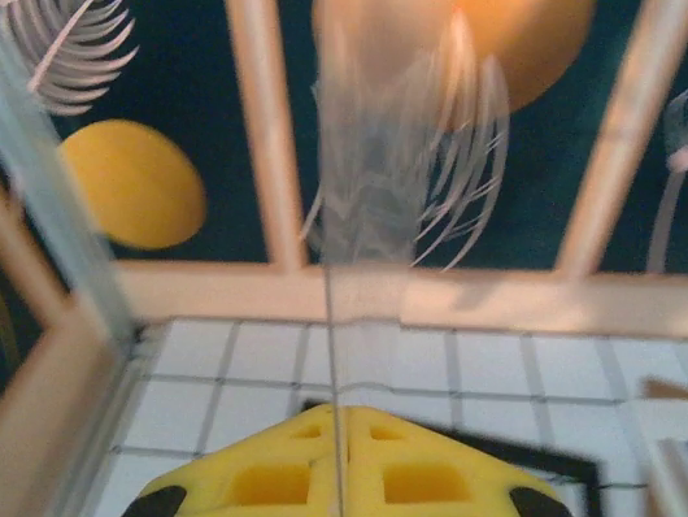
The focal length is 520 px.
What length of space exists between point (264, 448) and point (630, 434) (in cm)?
64.1

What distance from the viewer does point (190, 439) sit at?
1.987 ft

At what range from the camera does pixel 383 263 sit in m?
0.635

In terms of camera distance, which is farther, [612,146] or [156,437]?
[156,437]

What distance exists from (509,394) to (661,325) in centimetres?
23.0

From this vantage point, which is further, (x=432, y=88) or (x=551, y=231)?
(x=551, y=231)

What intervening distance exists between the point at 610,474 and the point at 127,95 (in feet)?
2.111

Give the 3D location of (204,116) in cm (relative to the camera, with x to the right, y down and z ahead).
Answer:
(-14.2, -14.4, 51.4)

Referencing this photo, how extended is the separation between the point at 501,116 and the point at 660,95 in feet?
0.460

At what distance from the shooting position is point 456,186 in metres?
0.551

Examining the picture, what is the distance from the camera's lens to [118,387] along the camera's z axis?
0.676m

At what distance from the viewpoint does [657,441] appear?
585 millimetres

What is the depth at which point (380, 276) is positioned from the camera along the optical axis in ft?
2.129

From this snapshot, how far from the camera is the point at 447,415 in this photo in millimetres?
619

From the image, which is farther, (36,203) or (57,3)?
(36,203)

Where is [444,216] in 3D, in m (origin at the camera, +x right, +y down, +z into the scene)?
(0.113, -0.048, 0.581)

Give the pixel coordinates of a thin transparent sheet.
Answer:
[370, 178]

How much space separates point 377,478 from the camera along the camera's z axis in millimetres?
69
